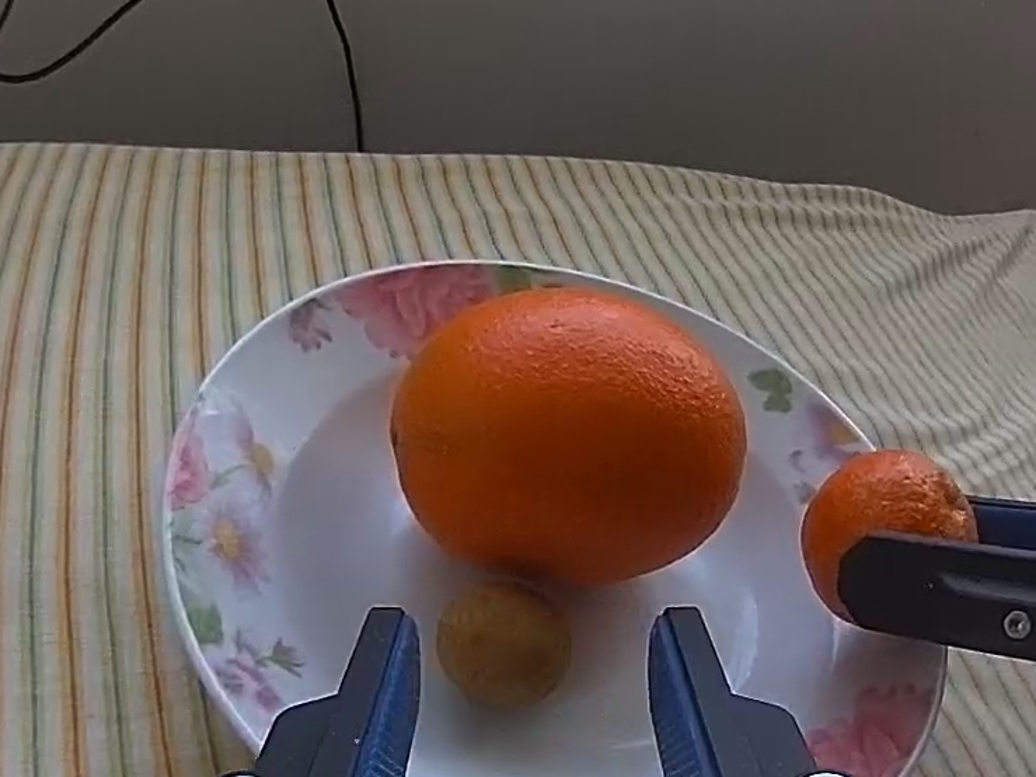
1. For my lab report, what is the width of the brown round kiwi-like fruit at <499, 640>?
around 0.026 m
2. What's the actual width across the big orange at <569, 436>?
around 0.072 m
